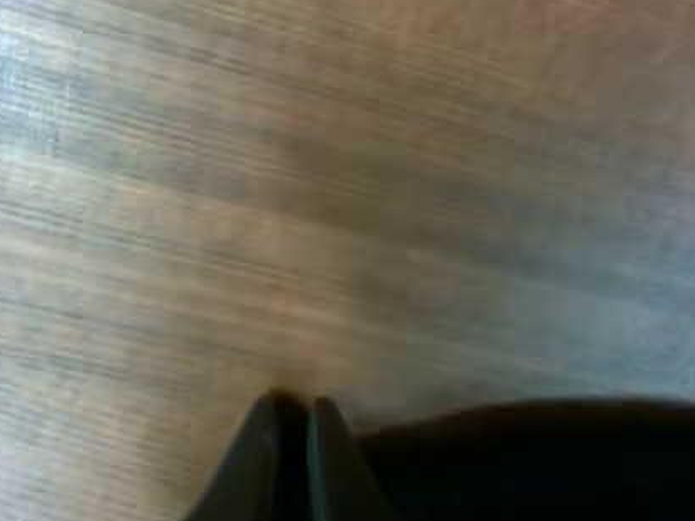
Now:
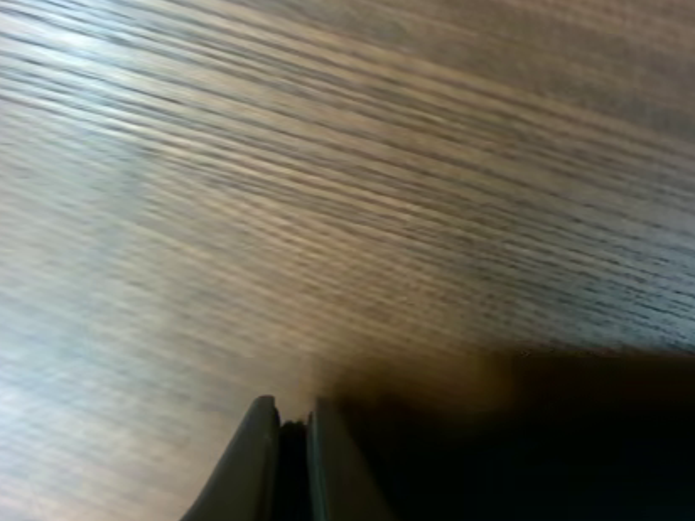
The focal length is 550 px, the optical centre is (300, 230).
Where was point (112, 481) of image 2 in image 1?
out of view
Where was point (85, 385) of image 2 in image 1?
out of view
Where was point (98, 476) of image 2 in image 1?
out of view
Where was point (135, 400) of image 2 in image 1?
out of view
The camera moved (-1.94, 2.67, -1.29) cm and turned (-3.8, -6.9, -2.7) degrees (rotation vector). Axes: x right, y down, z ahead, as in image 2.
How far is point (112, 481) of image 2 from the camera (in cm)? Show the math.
In image 1: out of view, so can't triangulate
Depth by eye ~ 13.0 cm
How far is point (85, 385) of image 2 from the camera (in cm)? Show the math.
In image 1: out of view, so can't triangulate
Depth by eye ~ 12.5 cm
